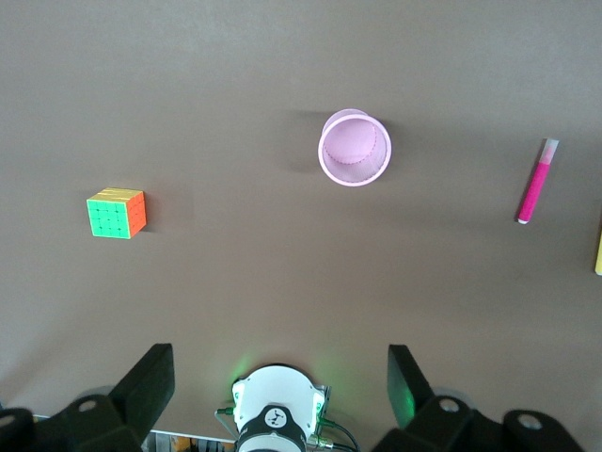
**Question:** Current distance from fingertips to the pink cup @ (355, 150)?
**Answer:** The gap is 0.426 meters.

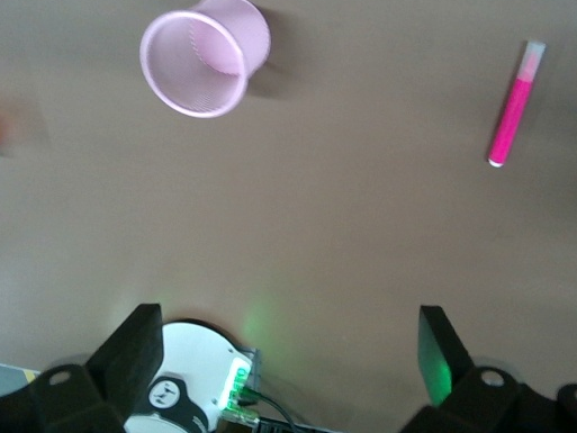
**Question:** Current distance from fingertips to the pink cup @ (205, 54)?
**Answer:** The gap is 0.350 meters.

